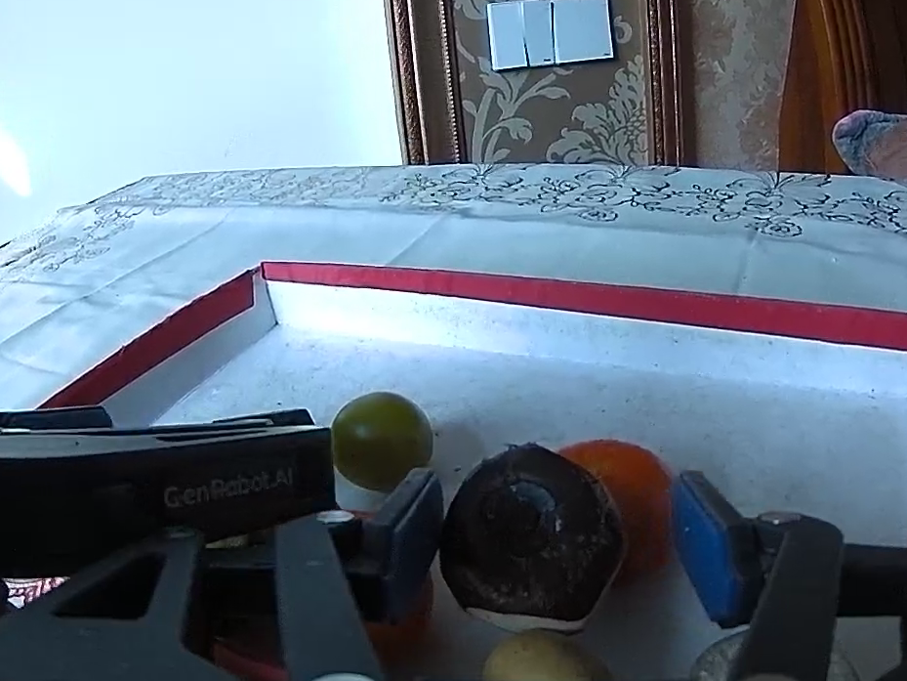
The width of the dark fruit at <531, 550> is 3.3 centimetres.
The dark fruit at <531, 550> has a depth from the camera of 12.8 centimetres.
